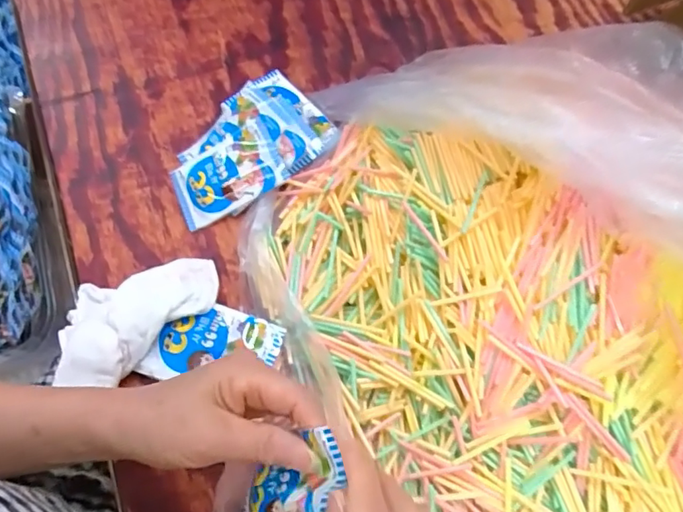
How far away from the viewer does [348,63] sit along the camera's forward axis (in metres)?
0.560

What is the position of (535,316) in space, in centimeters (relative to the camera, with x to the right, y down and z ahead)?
(14.4, 4.5, 39.8)

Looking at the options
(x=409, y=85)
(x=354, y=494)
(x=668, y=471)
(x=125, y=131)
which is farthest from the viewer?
(x=125, y=131)

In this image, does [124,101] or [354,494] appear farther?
[124,101]

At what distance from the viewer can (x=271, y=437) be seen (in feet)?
0.945

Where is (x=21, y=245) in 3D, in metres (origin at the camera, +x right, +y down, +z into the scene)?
(-0.323, -0.011, 0.506)

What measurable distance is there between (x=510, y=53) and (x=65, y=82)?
0.434m

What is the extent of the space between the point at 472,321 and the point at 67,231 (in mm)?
361

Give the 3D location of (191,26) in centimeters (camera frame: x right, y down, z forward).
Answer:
(-16.6, -25.4, 56.8)

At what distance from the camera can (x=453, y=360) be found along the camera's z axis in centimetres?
40.0

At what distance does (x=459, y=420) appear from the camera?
392 millimetres

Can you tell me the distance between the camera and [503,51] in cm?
42.6

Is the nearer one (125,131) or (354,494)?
(354,494)

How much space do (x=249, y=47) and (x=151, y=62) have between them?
0.106 metres

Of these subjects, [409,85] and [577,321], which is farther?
[409,85]

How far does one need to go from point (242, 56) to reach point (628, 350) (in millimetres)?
453

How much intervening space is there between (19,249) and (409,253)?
387 millimetres

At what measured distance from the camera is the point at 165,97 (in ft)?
1.738

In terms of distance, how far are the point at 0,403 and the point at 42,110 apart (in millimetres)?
315

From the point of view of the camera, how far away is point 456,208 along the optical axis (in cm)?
43.1

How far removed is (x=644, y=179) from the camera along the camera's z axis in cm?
35.9

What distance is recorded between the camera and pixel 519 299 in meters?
0.398

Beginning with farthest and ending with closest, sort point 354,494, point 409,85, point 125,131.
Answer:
1. point 125,131
2. point 409,85
3. point 354,494
